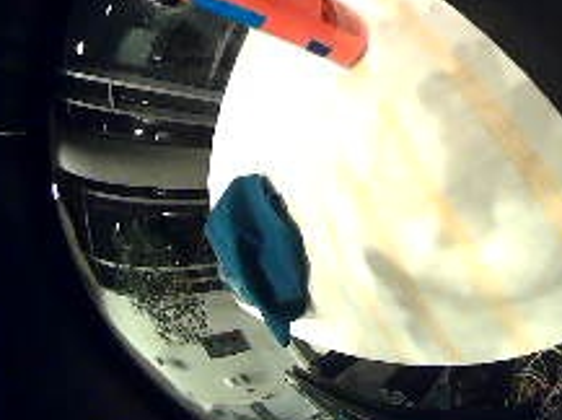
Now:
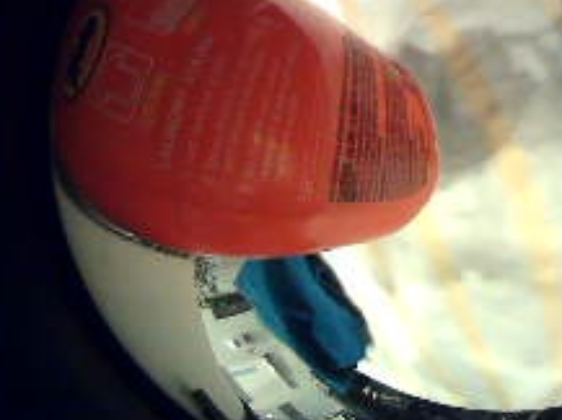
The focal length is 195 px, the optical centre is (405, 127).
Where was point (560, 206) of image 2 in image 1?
[375, 63]
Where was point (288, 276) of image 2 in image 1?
[248, 209]
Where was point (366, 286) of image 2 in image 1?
[299, 189]
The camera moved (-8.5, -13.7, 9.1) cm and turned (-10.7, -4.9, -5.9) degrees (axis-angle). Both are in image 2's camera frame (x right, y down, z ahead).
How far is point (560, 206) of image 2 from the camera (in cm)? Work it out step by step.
Match in image 1: (375, 63)
Lens distortion: too large to triangulate
Depth ≈ 7.8 cm
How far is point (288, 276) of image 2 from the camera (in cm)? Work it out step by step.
Match in image 1: (248, 209)
Lens distortion: too large to triangulate
Depth ≈ 19.0 cm
